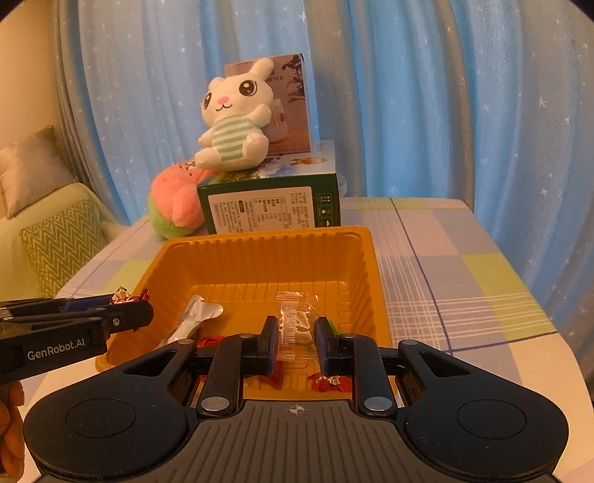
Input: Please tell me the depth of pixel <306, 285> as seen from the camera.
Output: around 35.2 centimetres
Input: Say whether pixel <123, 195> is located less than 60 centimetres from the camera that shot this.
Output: no
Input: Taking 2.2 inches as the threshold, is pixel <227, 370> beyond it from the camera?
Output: yes
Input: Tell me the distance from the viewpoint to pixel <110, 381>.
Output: around 5.7 centimetres
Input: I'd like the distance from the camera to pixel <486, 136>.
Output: around 47.2 centimetres
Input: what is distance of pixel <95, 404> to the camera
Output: around 4.7 centimetres
